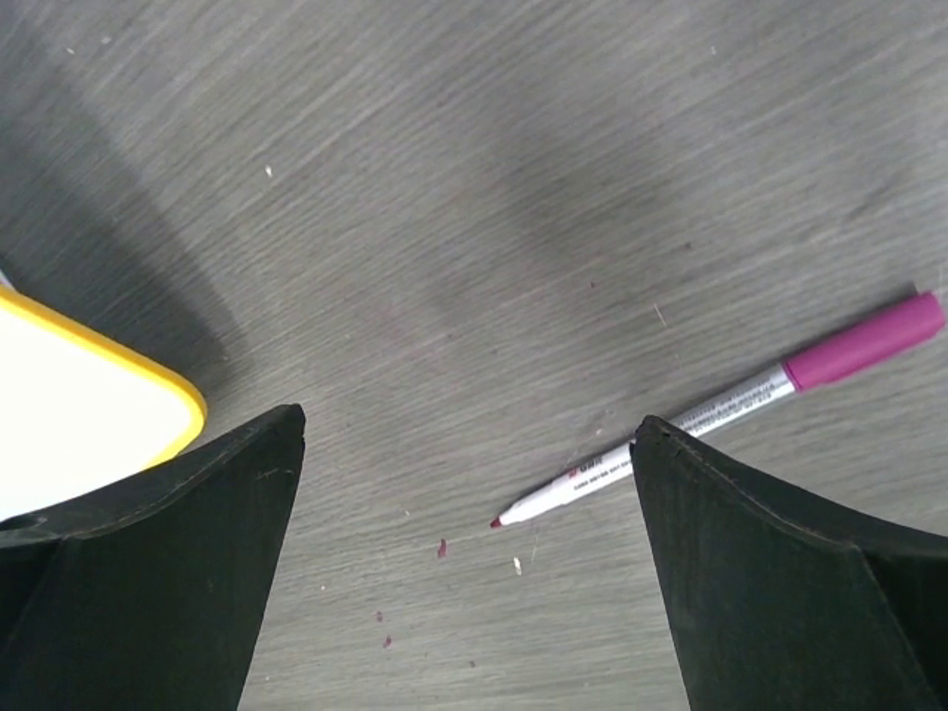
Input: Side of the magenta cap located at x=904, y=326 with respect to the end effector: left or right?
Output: Right.
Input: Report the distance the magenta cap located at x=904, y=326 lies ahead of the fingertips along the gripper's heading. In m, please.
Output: Approximately 0.031m.
